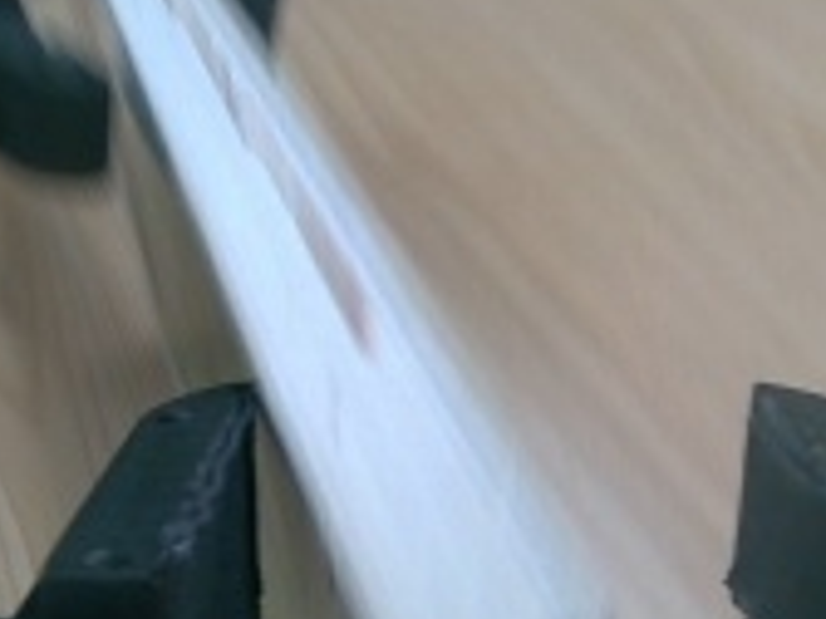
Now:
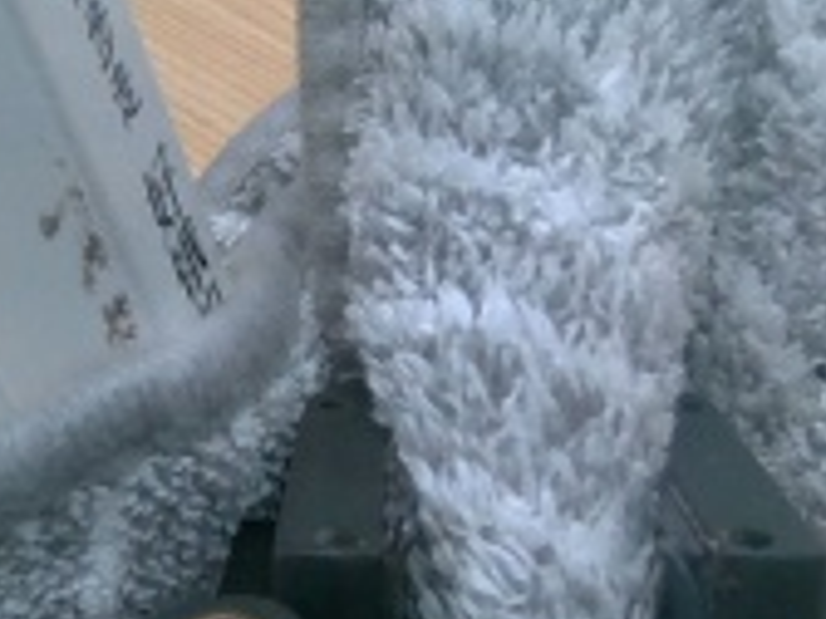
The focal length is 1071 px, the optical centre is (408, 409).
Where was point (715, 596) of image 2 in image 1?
moved
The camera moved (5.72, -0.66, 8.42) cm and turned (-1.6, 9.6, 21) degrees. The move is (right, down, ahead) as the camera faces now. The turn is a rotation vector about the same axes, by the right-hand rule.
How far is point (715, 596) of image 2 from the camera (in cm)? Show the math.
Same point in image 1: it moved, so can't triangulate
Depth by eye ≈ 7.3 cm
